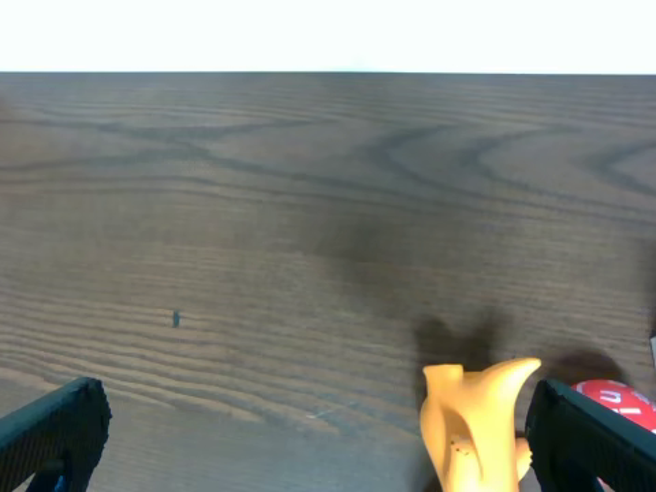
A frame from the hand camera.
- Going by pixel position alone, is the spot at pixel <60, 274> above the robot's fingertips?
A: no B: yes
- B
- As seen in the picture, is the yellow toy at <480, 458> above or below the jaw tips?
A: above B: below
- B
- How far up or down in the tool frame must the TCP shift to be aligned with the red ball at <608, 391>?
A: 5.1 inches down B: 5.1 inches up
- A
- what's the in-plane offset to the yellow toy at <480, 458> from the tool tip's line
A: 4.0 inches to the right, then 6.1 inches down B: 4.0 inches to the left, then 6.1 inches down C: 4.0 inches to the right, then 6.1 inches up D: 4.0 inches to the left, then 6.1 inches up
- A
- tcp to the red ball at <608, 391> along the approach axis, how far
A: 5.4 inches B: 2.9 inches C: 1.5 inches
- A
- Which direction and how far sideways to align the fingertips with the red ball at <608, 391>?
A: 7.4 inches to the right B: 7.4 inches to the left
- A
